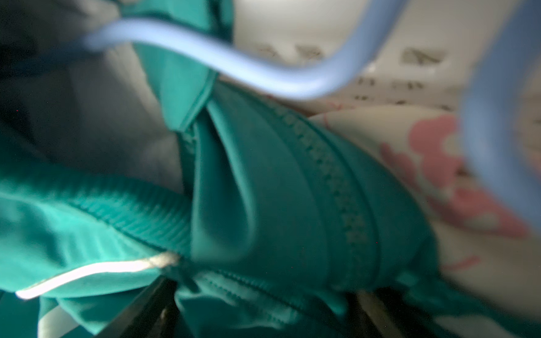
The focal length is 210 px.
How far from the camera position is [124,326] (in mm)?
63

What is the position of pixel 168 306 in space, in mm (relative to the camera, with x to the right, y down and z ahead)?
(-41, 52, 85)

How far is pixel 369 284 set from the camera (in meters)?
0.077

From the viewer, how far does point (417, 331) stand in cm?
6.2

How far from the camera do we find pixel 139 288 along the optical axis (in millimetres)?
109

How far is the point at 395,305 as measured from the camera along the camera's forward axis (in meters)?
0.071

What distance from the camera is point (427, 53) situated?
5.0cm

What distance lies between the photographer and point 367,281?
0.253 feet

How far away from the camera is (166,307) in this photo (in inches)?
3.26

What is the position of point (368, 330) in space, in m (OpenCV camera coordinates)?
(0.038, 0.058, 0.082)
